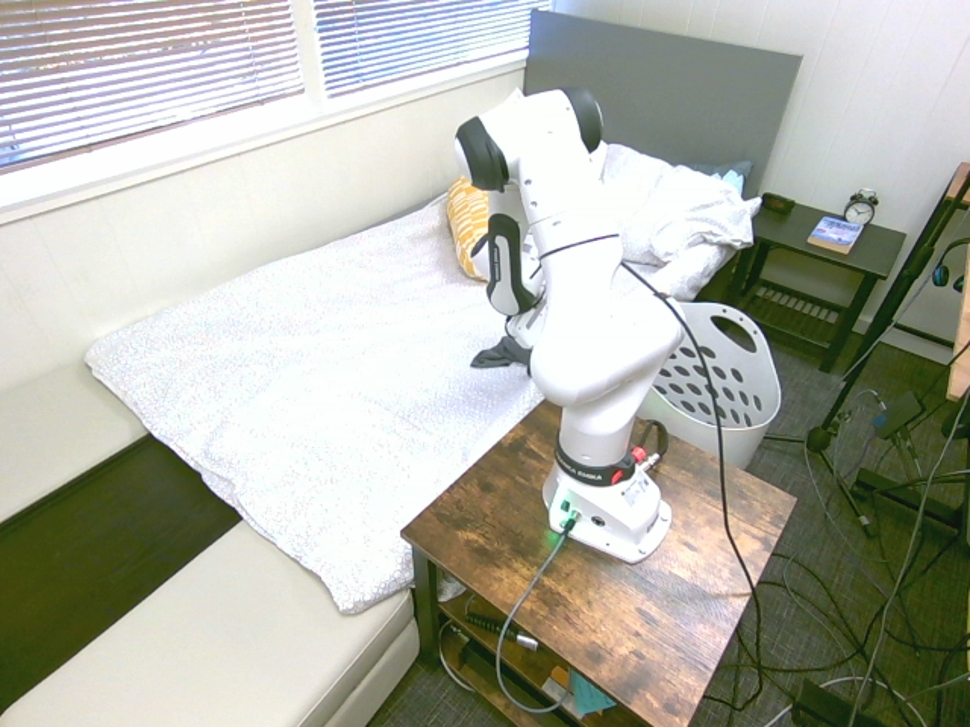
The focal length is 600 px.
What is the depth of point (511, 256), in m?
1.083
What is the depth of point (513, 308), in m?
1.183
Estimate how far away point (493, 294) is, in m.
1.183
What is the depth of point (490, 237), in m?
1.073
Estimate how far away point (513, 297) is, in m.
1.163
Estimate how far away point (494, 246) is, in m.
1.081
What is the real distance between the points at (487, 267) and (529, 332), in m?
0.186
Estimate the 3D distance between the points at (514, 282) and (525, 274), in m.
0.058
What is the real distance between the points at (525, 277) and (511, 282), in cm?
5.5
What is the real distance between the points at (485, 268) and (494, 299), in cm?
11.2
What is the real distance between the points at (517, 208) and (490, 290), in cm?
20.2
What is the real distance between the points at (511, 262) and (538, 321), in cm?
29.4
